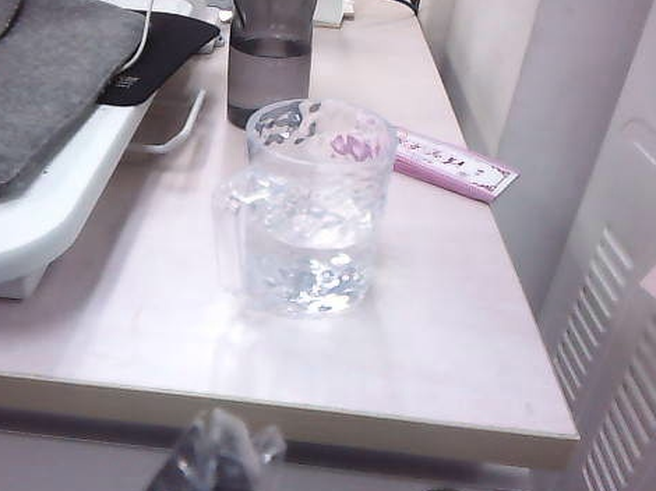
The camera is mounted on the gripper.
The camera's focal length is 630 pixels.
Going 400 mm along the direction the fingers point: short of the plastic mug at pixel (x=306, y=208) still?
No.

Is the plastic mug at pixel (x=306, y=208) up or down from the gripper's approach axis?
Down.

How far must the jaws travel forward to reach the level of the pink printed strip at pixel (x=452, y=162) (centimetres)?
37.6 cm.

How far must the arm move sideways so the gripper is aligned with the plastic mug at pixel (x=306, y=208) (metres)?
Right by 0.028 m.

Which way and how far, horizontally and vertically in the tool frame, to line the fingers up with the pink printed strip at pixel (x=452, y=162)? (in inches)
Right by 5.9 in, down by 5.5 in.

